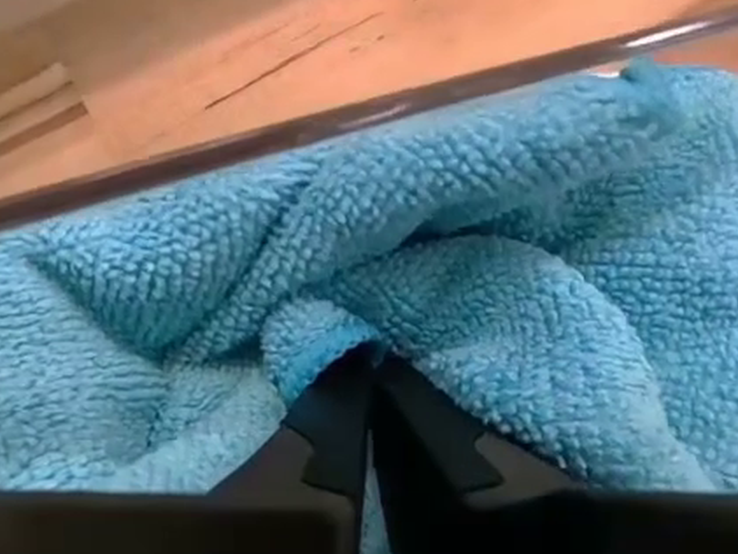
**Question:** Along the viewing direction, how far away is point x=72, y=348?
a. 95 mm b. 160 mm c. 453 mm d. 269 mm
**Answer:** a

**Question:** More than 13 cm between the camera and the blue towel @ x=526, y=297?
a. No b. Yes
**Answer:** a

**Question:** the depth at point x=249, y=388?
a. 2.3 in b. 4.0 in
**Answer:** b

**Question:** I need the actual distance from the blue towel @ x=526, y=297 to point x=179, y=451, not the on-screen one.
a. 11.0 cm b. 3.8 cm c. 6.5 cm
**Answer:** c

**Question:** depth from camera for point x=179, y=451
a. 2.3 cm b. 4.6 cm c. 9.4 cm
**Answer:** c

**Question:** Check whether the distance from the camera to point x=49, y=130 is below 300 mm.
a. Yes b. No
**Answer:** a

